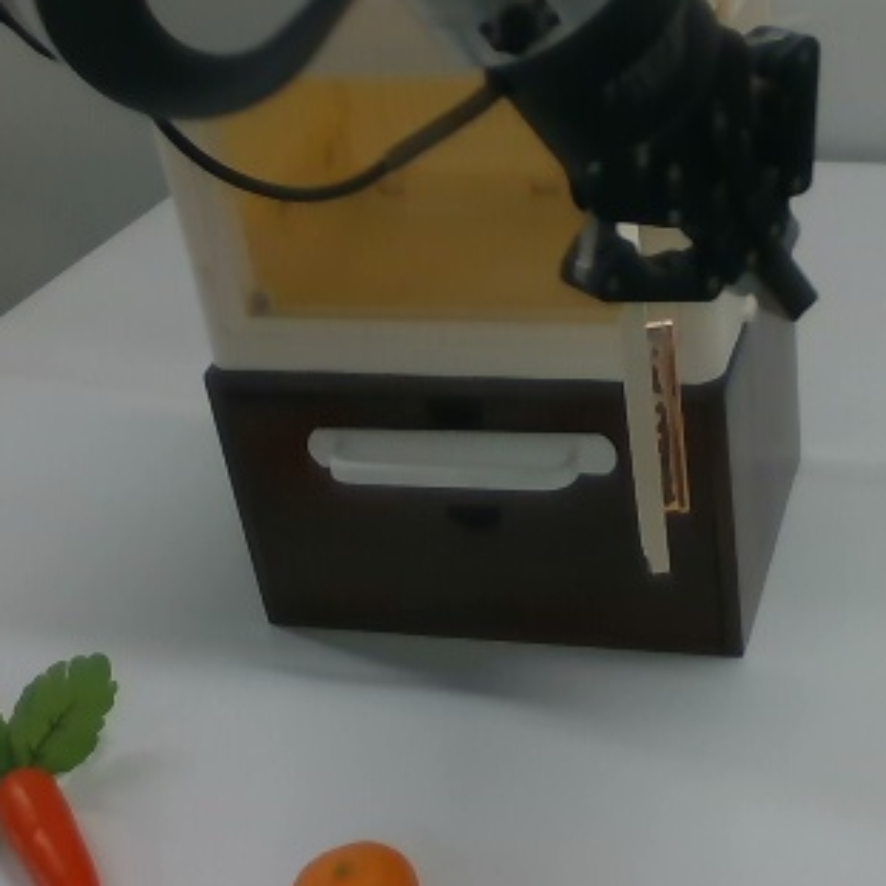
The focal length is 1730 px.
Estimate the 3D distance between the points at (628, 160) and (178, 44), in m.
0.19
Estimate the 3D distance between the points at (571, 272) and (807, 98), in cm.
11.0
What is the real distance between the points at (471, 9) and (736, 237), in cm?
15.6
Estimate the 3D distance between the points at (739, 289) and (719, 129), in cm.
8.0
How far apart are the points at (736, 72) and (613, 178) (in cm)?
6.1
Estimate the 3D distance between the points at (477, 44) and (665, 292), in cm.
13.0
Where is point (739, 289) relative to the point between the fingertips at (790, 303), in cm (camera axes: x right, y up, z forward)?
-2.3, 0.3, -1.8
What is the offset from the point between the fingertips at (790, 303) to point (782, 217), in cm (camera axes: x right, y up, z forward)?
-0.9, 2.8, -3.7
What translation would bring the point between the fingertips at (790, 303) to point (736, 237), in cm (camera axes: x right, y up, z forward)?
-2.8, 1.9, -4.6
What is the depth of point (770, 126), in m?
0.65
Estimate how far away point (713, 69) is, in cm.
58.4
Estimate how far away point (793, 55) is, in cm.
63.0
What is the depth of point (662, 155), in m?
0.62
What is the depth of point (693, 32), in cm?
57.5
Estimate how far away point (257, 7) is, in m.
0.48
